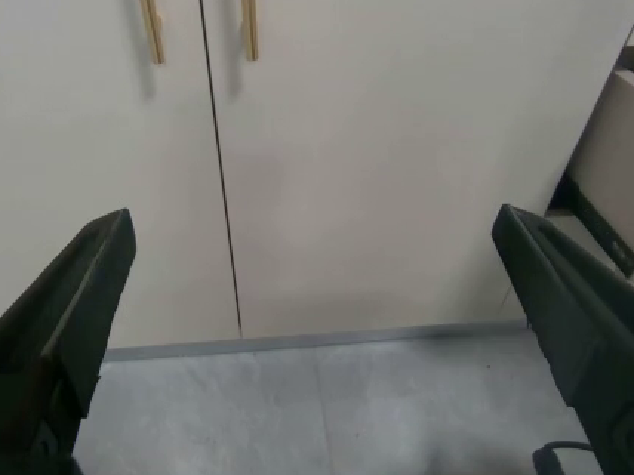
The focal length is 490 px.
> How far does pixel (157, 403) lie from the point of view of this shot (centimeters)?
74.6
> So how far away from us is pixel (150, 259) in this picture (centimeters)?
58.7
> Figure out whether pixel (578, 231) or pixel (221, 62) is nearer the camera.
pixel (221, 62)
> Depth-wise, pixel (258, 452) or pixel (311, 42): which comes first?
pixel (311, 42)
